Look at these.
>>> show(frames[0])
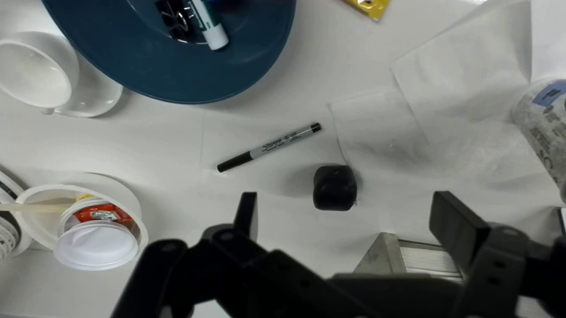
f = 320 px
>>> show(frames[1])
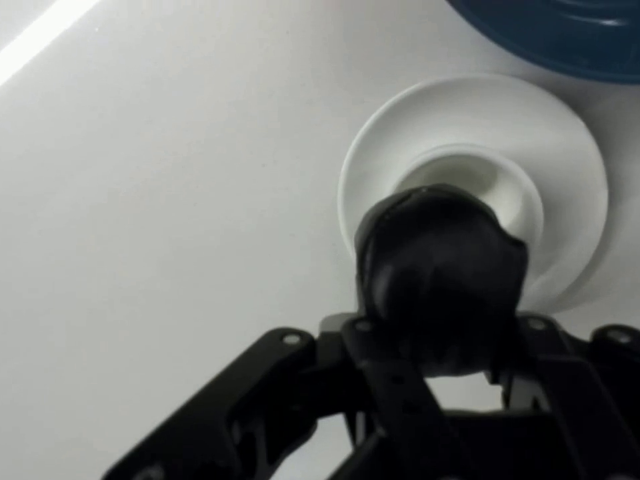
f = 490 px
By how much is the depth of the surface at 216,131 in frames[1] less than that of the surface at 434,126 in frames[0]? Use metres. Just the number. 0.096
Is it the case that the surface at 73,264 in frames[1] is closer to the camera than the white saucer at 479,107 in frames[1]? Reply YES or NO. NO
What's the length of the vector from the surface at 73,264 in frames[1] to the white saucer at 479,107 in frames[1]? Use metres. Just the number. 0.268
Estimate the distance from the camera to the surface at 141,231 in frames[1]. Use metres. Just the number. 0.303
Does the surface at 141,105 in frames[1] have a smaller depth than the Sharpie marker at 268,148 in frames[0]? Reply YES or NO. YES
